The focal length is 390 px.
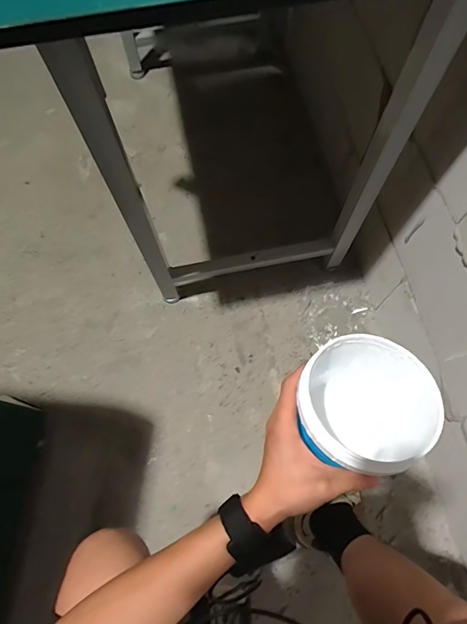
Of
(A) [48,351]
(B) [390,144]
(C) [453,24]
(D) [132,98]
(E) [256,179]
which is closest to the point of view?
(C) [453,24]

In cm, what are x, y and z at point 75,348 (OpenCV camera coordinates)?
(-37.9, 8.7, 92.9)

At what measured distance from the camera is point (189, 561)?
1.136 feet

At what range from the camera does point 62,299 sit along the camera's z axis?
0.964m

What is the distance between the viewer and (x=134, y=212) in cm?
66.9

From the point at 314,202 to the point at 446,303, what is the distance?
18.41 inches

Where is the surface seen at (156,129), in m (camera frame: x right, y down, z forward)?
(-0.225, -0.532, 1.129)

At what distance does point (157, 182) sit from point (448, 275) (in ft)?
2.477

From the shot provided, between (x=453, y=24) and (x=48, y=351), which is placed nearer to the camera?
(x=453, y=24)

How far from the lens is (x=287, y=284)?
3.225ft

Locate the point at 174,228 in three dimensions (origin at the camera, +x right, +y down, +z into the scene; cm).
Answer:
(-16.0, -22.5, 103.9)

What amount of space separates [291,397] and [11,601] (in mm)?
732

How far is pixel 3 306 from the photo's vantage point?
36.85 inches

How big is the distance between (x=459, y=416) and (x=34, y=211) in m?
1.038

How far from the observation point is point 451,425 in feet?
2.460

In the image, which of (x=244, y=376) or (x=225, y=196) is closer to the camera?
(x=244, y=376)

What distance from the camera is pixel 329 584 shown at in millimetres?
796

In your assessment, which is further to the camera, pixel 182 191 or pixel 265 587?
pixel 182 191

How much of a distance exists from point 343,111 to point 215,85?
384 mm

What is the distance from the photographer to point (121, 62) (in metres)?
1.111

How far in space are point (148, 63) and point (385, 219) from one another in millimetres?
881

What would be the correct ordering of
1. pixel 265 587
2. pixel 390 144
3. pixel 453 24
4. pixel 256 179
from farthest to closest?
pixel 256 179, pixel 265 587, pixel 390 144, pixel 453 24

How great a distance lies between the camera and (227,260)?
899 mm
